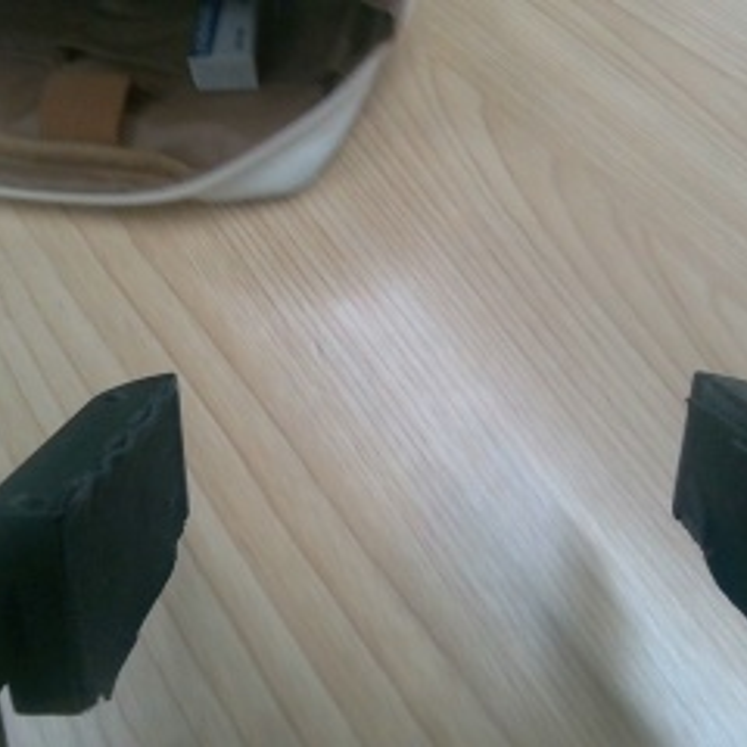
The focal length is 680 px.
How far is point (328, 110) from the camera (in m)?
0.171
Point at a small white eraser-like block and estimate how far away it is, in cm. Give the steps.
Location: (225, 48)
Opposite edges: (194, 45), (256, 45)
Apparent size = 256 - 194 = 62 px
Physical size ~ 1.8 cm
Depth = focal length * physical size / apparent size = 680 * 1.8 / 62 = 19.7 cm
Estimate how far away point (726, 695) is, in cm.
12.3
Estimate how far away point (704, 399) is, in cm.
9.0
